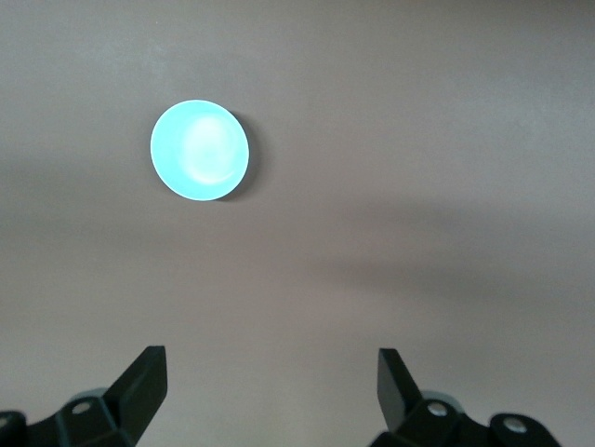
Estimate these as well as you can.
1. The gripper needs to line up with the blue bowl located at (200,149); what side-to-side move does that take (millimeters)? Just the number. Count left as positive.
116
2. Using the camera on my hand, how far up or down is the blue bowl from where I point (millimeters)? Just the number. Count up as positive.
122
3. Still short of the blue bowl after the jaws advance 200 millimeters straight ahead? Yes or no?
yes
